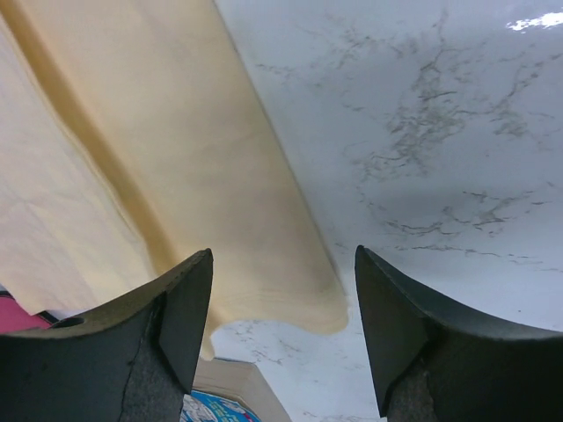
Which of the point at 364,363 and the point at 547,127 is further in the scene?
the point at 364,363

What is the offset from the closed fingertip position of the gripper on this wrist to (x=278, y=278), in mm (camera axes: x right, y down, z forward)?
(-3, 20, 51)

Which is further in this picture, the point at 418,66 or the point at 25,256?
the point at 25,256

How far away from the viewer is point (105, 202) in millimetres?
223

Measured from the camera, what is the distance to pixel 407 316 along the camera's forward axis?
8.5 cm

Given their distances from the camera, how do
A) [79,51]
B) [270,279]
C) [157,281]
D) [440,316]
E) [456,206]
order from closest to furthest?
[440,316], [157,281], [456,206], [79,51], [270,279]

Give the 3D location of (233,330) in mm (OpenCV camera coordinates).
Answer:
(-39, 87, 255)

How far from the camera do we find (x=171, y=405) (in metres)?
0.096

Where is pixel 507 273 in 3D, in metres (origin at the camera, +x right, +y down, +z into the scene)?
(0.092, 0.026, 0.143)

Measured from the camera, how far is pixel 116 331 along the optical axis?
2.62 inches

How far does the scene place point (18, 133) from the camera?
0.216 meters

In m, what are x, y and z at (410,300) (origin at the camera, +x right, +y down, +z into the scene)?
(0.032, 0.023, 0.088)

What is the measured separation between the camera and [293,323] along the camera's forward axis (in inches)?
8.67

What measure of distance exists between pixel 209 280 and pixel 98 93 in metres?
0.112

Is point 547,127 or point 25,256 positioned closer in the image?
point 547,127

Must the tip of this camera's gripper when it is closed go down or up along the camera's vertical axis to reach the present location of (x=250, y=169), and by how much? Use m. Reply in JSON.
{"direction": "up", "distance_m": 0.039}

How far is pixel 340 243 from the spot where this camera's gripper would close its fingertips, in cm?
3.4

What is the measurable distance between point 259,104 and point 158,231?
0.380 feet

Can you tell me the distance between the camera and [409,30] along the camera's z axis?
0.107 m

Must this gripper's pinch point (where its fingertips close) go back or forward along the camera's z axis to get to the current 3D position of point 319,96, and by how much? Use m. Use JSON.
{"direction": "back", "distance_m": 0.019}

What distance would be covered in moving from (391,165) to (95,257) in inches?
9.50

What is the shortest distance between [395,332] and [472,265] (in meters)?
0.073

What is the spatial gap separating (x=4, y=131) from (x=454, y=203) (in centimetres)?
26.7

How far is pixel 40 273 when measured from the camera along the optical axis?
0.336m

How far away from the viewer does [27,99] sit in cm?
19.4

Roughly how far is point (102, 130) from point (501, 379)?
7.87 inches

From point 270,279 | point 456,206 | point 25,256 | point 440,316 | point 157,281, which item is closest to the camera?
point 440,316
